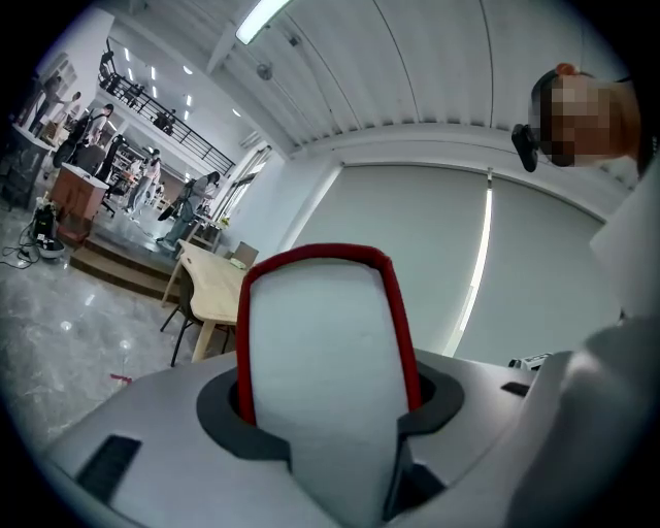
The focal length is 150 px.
closest to lens, the spot at pixel <200, 162> or the spot at pixel <421, 236> - the spot at pixel <421, 236>
closest to lens, the spot at pixel <406, 139> or the spot at pixel <452, 233> - the spot at pixel <452, 233>
closest to lens, the spot at pixel <244, 260> or the spot at pixel <286, 168> - the spot at pixel <244, 260>
sensor-to-spot at pixel <345, 133> distance - 175 cm
est. distance the spot at pixel <286, 168> to the spot at pixel <200, 162> - 489 cm
estimated 3D distance, the spot at pixel <345, 133> to the spot at pixel <406, 139> - 89 cm
the spot at pixel <244, 260> to the spot at pixel <452, 233> straight line - 234 cm
